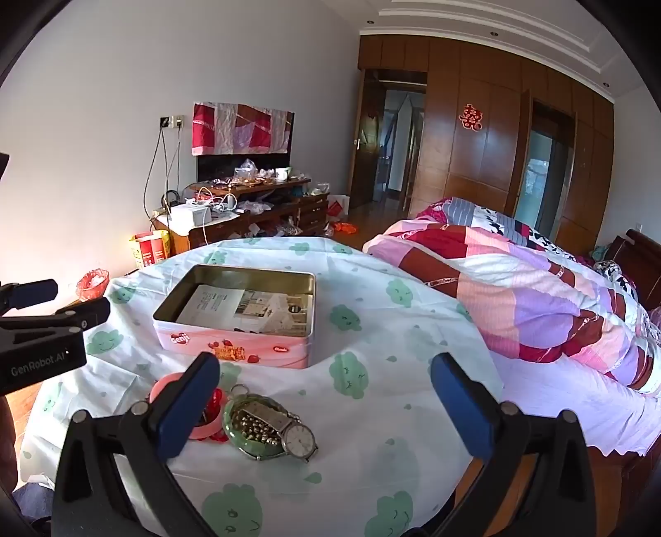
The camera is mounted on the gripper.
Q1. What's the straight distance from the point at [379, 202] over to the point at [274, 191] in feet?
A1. From the point at [379, 202] to the point at [274, 191] it is 8.8 ft.

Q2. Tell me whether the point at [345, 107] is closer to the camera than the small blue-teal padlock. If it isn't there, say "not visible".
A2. not visible

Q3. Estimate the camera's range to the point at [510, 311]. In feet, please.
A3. As far as I can tell, the point at [510, 311] is 1.6 ft from the camera.

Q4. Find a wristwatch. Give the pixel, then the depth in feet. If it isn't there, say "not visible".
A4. [300, 440], 0.6 ft

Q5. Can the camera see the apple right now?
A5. no

